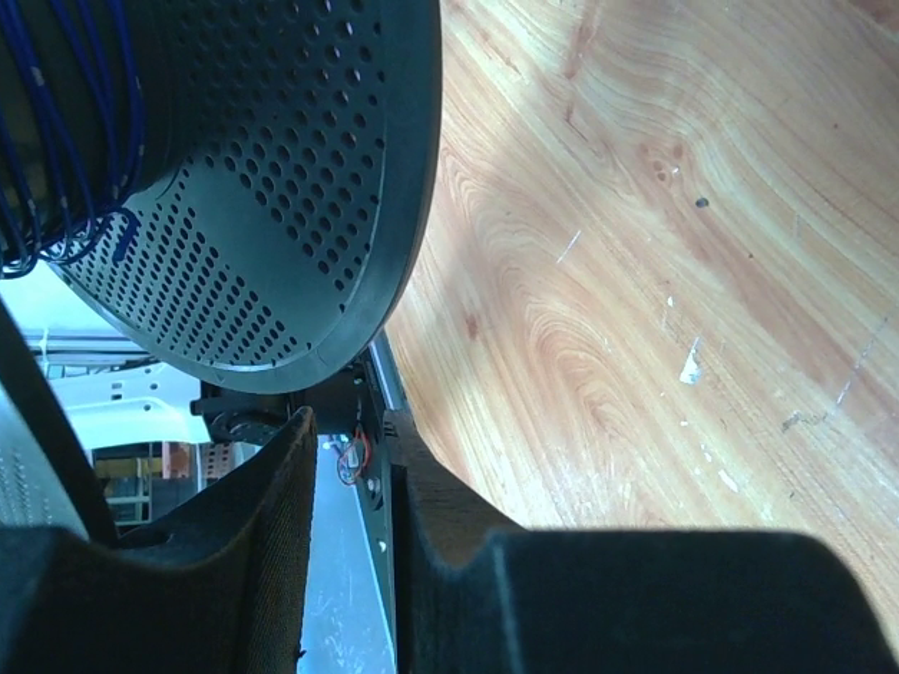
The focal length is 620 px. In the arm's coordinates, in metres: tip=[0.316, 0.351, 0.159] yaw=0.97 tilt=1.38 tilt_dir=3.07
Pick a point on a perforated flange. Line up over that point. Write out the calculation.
Perforated flange: pixel (248, 215)
Going straight down, the gripper lands at: (775, 423)
Error right in the image ≈ 0.015 m (measured in the arm's xy plane; from this camera angle, the point appears left of the landing spot)
Error up in the image ≈ 0.043 m
Image right, in the arm's axes = (cos(yaw), sin(yaw)) = (cos(0.97), sin(0.97)) = (0.565, 0.825)
Image up, in the arm's axes = (-sin(yaw), cos(yaw)) = (-0.825, 0.565)
Move = error right * image right + error up * image up = 0.015 * (0.565, 0.825) + 0.043 * (-0.825, 0.565) = (-0.027, 0.037) m
Target = tip + move = (0.316, 0.351) + (-0.027, 0.037) = (0.289, 0.388) m
Length of the move = sqrt((-0.027)^2 + 0.037^2) = 0.046 m
Lined up to begin with (within 0.02 m)? 0.046 >= 0.02, so no
